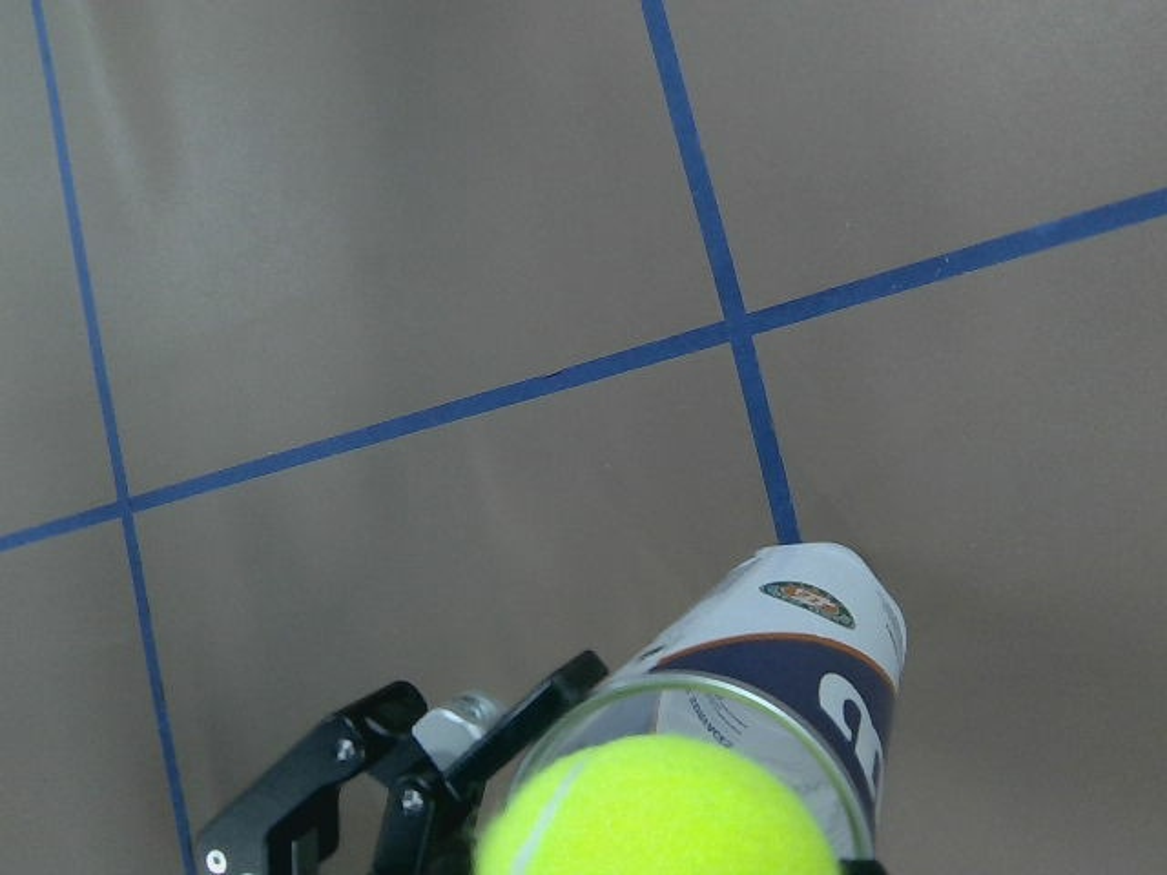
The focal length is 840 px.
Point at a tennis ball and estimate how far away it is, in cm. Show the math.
Pixel: (639, 802)
Edges: (509, 804), (803, 804)
Size in pixels = 803 − 509 = 294 px
Physical size ≈ 4.8 cm
Distance = focal length × physical size / size in pixels = 840 × 4.8 / 294 = 13.7 cm
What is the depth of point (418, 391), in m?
0.44
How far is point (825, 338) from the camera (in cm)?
36.1
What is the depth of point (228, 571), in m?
0.49
